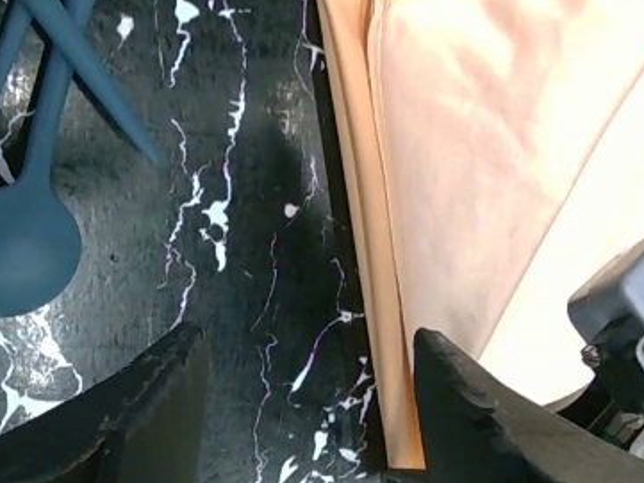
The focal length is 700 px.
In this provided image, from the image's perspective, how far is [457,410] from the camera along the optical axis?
4.06 inches

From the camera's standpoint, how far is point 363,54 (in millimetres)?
264

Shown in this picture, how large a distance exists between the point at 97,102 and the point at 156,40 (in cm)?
2.8

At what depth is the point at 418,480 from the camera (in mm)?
295

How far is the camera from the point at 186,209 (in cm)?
24.6

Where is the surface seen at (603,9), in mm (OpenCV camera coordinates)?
(133, -109, 326)

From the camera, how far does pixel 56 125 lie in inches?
8.19

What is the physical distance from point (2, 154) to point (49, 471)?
0.16 m

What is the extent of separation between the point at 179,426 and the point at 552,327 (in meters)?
0.30

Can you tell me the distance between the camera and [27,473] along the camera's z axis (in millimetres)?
69

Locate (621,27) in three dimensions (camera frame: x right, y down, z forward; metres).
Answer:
(0.145, -0.104, 0.336)

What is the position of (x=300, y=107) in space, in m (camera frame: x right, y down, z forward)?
(-0.008, -0.050, 0.261)

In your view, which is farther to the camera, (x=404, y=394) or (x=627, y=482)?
(x=404, y=394)

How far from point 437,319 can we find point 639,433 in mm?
125

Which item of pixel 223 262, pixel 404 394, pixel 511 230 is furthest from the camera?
pixel 511 230

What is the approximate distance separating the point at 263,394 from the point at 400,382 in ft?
0.21

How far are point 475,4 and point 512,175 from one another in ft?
0.27

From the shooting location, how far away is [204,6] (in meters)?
0.23

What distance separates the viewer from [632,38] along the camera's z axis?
344 millimetres

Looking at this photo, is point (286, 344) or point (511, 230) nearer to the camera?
point (286, 344)

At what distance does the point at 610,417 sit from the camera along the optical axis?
0.22m

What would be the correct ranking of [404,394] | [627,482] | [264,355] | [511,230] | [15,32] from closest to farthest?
[627,482] < [15,32] < [264,355] < [404,394] < [511,230]

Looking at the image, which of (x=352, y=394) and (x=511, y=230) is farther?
(x=511, y=230)
